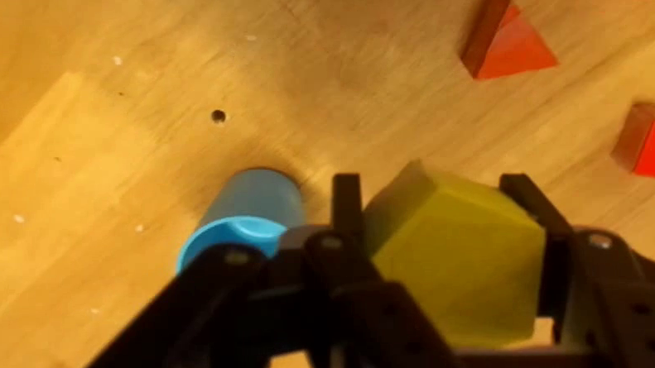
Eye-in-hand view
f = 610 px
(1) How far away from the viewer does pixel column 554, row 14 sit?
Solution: 14.0 inches
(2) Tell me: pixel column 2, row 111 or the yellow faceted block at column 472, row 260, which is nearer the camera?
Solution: The yellow faceted block at column 472, row 260
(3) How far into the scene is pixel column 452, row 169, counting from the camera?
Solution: 15.8 inches
